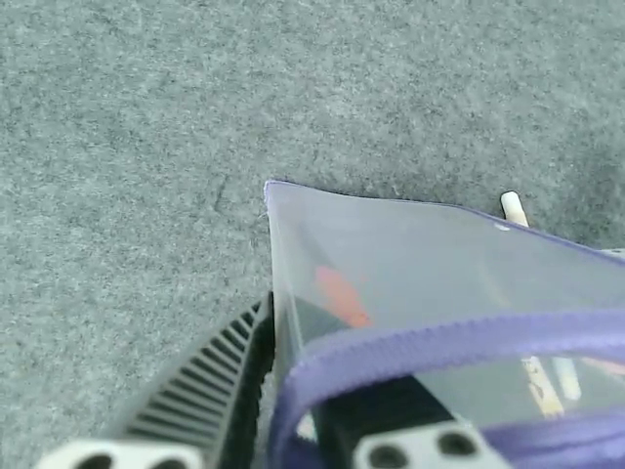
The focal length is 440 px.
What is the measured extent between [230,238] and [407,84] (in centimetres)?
16.7

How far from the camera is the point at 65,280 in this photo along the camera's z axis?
0.261 meters

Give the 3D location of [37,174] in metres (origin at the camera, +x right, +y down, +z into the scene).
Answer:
(-0.165, -0.036, 0.267)

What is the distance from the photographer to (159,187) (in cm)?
27.7

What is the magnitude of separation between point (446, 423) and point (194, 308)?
8.34 inches

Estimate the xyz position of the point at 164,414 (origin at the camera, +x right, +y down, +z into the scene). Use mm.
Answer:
(-28, 35, 85)

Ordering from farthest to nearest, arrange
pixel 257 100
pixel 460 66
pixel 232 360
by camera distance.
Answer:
pixel 460 66 → pixel 257 100 → pixel 232 360

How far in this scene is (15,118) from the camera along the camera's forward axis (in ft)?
0.886

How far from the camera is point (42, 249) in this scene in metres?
0.261

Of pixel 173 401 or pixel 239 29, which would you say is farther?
pixel 239 29

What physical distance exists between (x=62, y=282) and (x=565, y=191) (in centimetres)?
34.4

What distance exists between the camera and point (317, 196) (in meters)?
0.287

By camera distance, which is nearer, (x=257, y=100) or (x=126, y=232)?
(x=126, y=232)

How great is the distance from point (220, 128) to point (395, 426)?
0.803 feet

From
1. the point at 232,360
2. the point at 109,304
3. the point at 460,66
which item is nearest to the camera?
the point at 232,360

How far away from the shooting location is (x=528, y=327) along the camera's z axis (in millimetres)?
94

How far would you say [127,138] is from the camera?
10.98 inches

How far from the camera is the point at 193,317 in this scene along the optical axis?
26.9 centimetres

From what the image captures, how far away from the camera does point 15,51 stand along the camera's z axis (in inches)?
10.86

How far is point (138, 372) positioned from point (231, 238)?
95mm

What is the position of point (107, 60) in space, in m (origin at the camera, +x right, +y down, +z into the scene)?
(-0.130, -0.112, 0.284)

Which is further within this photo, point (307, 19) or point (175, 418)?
point (307, 19)

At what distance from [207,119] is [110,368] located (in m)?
0.164
